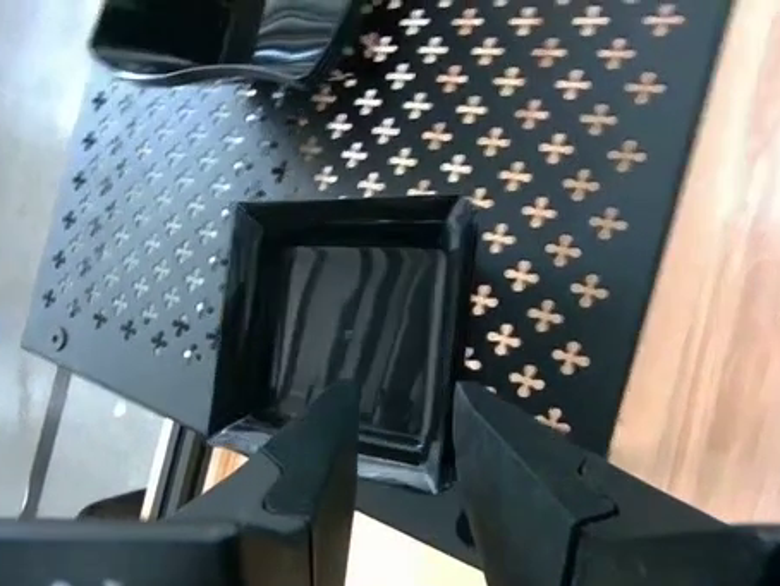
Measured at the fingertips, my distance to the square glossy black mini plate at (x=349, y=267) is 4.6 centimetres.
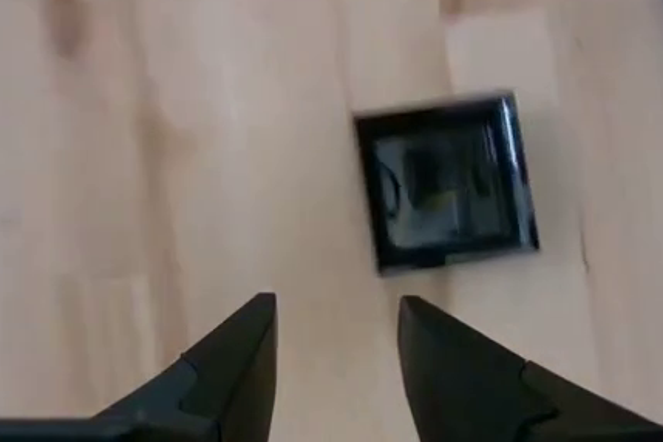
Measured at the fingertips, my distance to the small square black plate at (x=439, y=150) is 11.5 centimetres.
